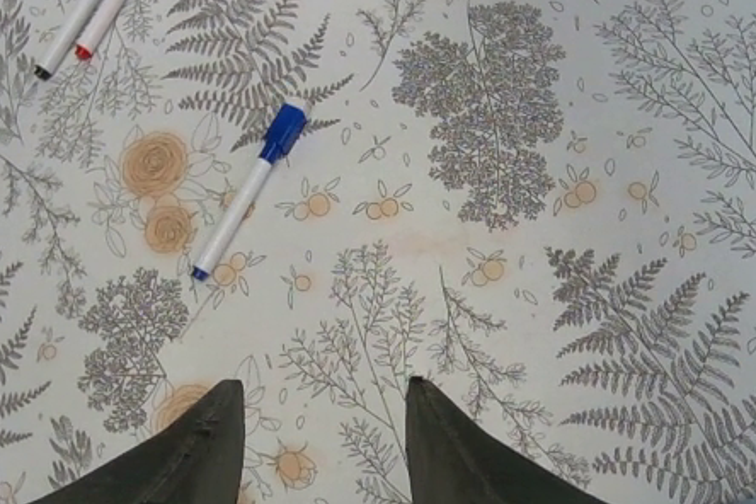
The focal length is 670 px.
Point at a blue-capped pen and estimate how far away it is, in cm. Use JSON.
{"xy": [290, 123], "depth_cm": 35.1}
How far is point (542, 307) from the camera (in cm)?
31.4
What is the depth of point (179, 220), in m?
0.36
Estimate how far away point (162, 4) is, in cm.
39.9
